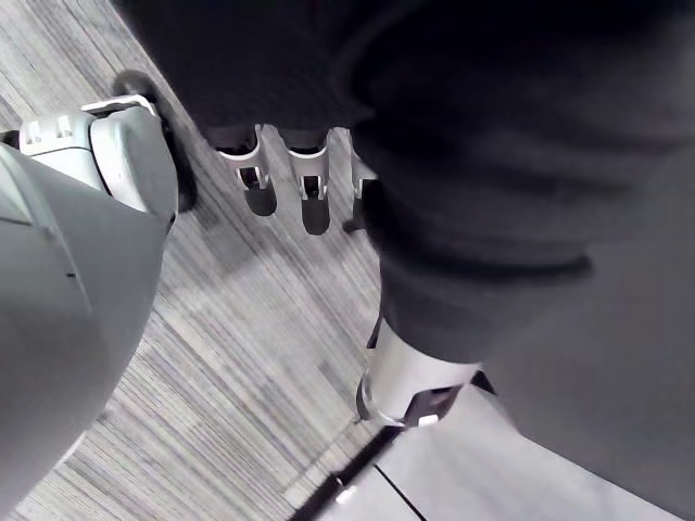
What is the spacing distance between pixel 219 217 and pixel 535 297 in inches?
22.51

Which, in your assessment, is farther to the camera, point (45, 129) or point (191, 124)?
point (191, 124)

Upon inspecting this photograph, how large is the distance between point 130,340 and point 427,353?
16.6 centimetres

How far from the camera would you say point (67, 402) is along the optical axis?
0.405ft

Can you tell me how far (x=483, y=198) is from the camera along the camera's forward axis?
49 mm

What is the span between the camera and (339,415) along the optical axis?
700mm

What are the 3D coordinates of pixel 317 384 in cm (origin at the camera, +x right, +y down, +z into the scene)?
(-8.0, 23.2, 67.7)

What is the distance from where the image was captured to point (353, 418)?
71.1cm

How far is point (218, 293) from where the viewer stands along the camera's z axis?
1.907 feet

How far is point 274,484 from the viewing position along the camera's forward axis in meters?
0.667

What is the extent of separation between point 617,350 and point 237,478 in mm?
673

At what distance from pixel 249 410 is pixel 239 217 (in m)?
0.370

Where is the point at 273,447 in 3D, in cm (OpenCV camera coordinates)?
(-16.7, 35.2, 65.9)

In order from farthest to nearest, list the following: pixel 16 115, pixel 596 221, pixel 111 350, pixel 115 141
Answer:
pixel 16 115 → pixel 115 141 → pixel 111 350 → pixel 596 221

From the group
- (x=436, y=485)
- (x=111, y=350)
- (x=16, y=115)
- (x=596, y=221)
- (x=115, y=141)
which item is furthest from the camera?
(x=436, y=485)

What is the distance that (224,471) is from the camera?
63.1cm

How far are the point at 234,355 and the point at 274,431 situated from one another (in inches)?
7.13

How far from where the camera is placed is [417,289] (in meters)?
0.065

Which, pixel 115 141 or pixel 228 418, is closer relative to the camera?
pixel 115 141

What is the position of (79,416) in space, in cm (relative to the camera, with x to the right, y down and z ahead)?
(-11.4, 5.9, 13.4)

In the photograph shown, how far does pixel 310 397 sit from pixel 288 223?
358mm

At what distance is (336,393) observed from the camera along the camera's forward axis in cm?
69.4

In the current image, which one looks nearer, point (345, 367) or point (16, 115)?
point (16, 115)
